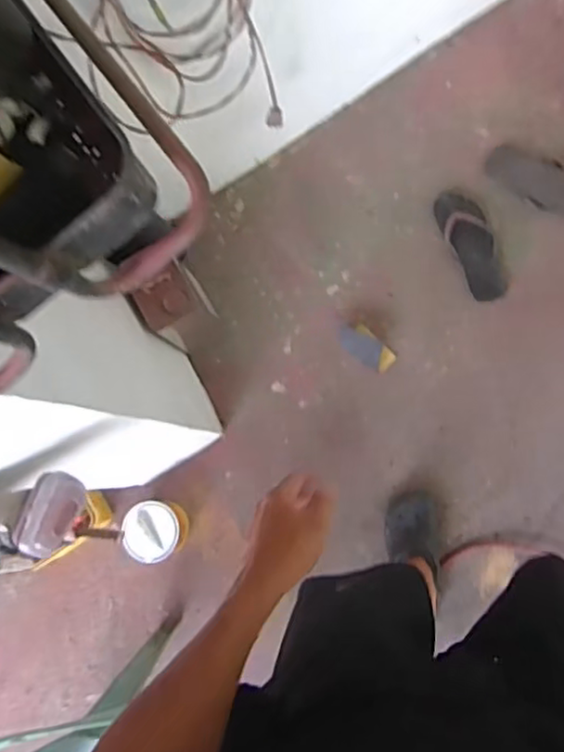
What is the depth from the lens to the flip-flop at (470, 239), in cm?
143.6
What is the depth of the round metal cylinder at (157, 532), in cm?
141.9
